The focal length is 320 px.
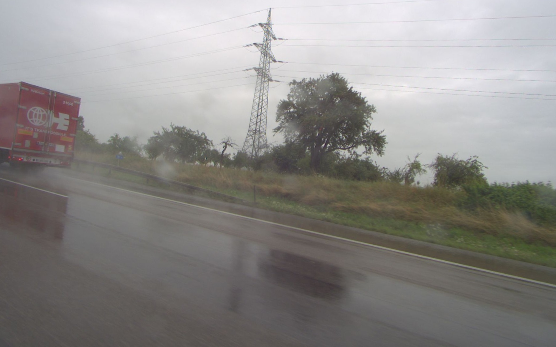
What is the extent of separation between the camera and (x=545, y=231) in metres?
13.1

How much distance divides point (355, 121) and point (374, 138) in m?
6.78

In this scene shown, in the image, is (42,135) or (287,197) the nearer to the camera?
(42,135)

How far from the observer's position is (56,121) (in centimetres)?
1419

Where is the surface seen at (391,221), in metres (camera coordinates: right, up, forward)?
(5.27, -2.15, 15.18)

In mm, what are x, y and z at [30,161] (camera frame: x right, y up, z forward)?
(-10696, 493, 13589)

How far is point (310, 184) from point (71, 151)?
12606mm

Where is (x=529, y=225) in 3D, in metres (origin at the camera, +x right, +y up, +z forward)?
(10.13, -2.05, 13.30)

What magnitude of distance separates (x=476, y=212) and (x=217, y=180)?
14692 millimetres

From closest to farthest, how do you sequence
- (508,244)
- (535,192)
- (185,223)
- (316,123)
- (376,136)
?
(185,223), (508,244), (535,192), (316,123), (376,136)

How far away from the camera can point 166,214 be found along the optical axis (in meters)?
9.00

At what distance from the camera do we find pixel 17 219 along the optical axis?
38.8 ft

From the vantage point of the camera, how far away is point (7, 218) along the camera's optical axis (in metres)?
13.0

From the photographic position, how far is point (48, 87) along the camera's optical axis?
13.8 meters

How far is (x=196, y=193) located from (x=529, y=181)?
16.9 metres

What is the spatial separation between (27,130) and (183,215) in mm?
9180

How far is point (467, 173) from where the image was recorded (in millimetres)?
55119

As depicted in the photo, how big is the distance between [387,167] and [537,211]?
4072cm

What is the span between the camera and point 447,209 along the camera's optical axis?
1513 centimetres

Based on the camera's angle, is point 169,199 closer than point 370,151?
Yes

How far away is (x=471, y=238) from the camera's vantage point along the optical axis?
1339cm

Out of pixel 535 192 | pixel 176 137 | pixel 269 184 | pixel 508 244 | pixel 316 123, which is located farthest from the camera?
pixel 176 137

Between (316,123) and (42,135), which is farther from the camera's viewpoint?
(316,123)
